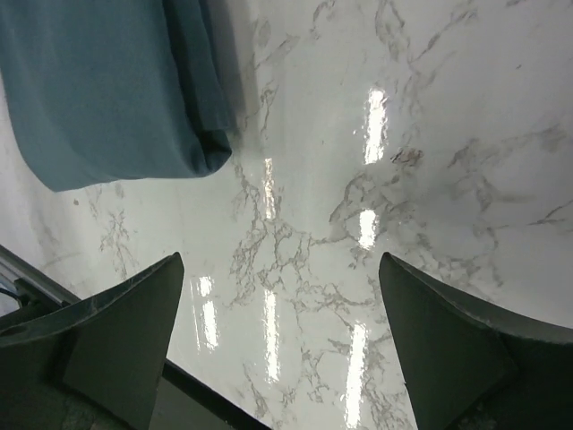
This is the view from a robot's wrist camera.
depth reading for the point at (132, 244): 31.6 centimeters
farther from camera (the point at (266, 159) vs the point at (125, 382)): the point at (266, 159)
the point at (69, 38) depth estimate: 18.5 centimeters
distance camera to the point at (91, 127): 20.1 centimeters
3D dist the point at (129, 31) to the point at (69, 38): 5.0 centimeters
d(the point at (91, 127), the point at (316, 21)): 13.8 centimeters
